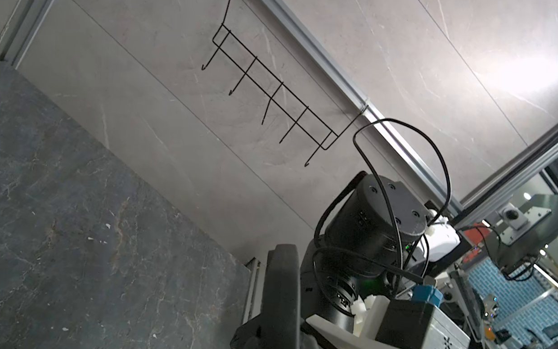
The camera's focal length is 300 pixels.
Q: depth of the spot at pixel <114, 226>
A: 0.558 m
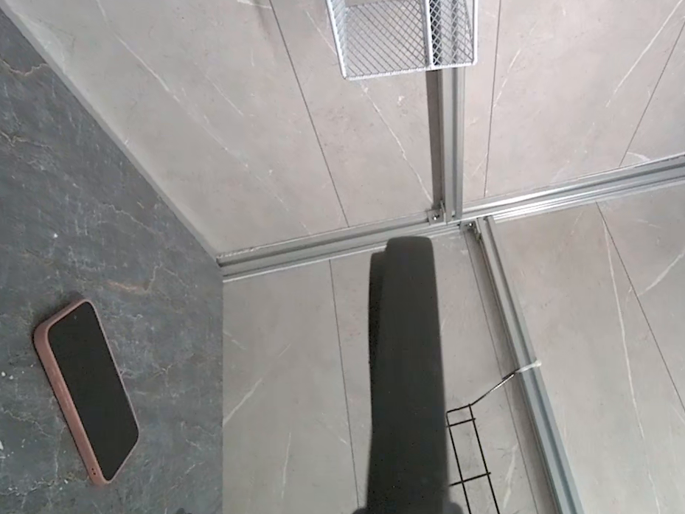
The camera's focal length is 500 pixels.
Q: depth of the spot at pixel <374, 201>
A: 0.849 m
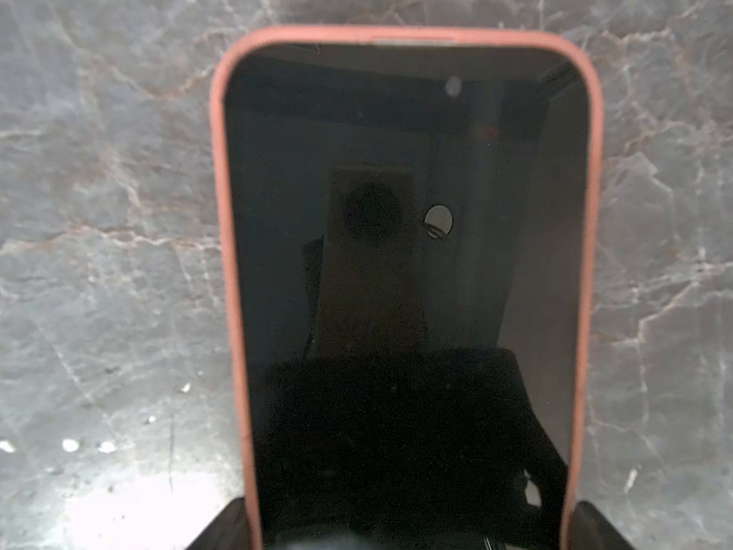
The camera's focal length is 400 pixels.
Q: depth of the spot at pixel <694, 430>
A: 0.093 m
